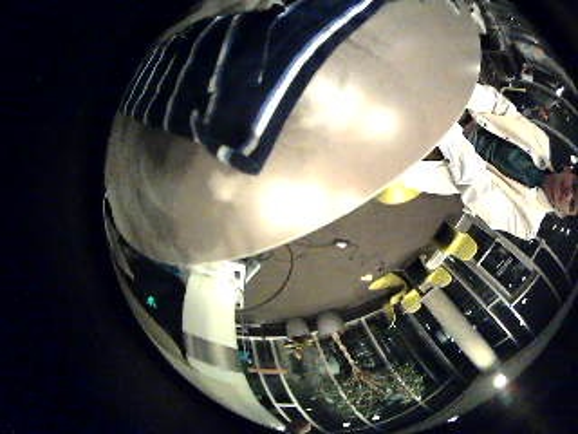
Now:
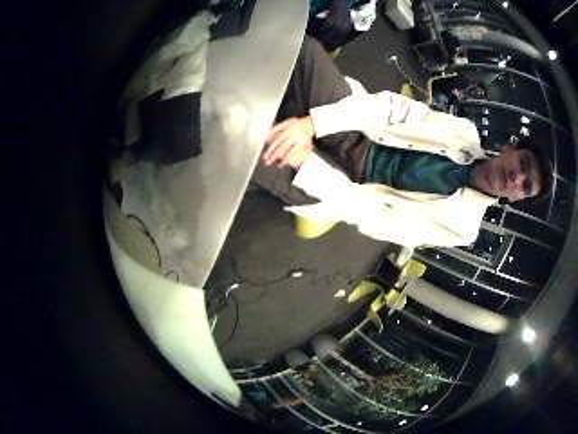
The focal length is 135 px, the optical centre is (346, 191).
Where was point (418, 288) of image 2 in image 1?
[435, 298]
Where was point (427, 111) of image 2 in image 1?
[518, 114]
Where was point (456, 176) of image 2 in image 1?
[534, 175]
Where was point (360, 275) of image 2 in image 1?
[391, 266]
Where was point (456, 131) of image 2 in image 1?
[537, 139]
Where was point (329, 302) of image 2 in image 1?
[354, 283]
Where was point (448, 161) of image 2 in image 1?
[531, 161]
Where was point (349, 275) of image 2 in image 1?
[382, 263]
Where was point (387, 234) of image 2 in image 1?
[484, 206]
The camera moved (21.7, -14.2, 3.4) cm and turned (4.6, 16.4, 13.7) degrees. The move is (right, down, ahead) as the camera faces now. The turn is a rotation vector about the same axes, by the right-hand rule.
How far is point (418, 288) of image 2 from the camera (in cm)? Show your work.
Same point in image 1: (435, 298)
Lens distortion: too large to triangulate
Depth ≈ 254.2 cm
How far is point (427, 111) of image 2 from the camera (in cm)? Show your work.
Same point in image 1: (518, 114)
Lens distortion: too large to triangulate
Depth ≈ 38.1 cm
